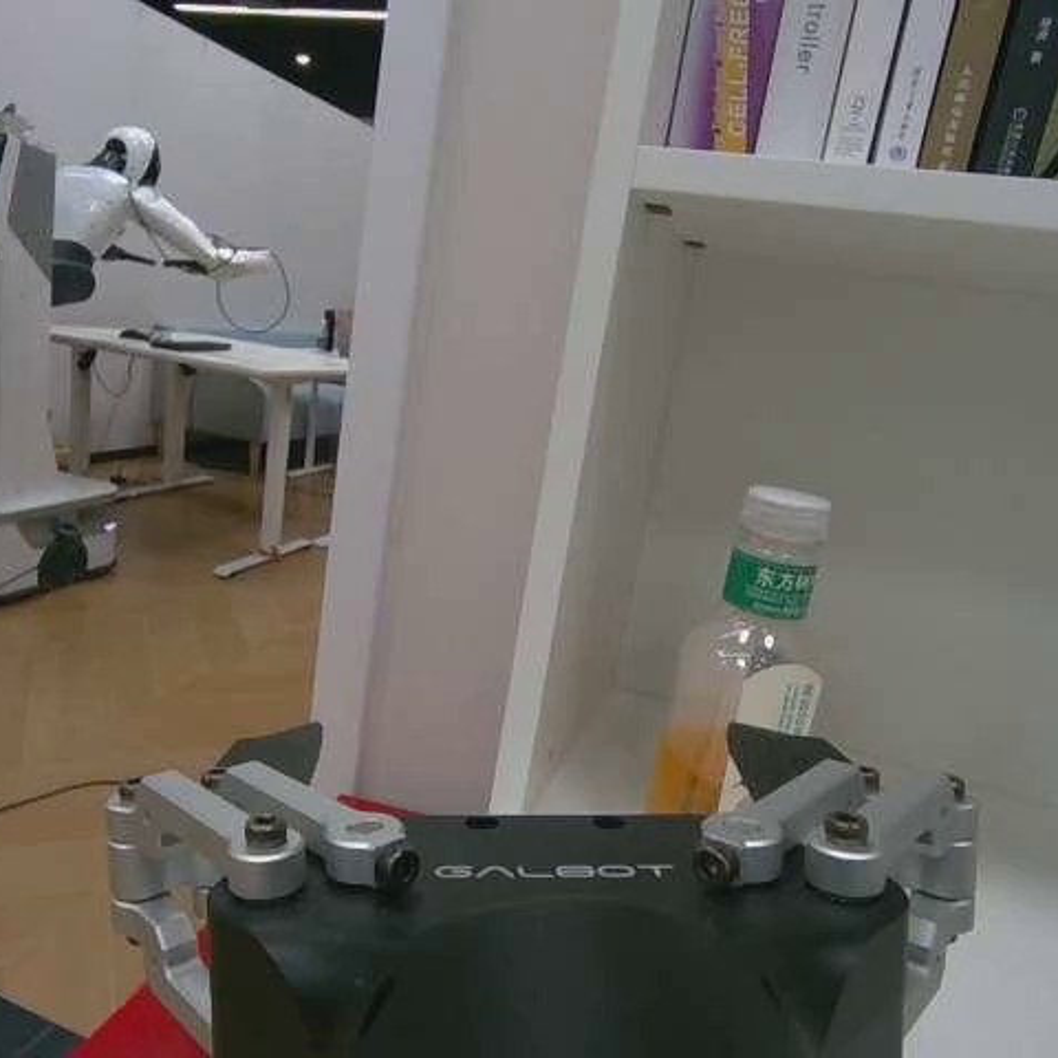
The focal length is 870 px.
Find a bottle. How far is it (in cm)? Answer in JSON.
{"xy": [746, 671], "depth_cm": 40.8}
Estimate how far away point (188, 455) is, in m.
4.604
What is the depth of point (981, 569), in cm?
57.6
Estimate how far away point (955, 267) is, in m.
0.472
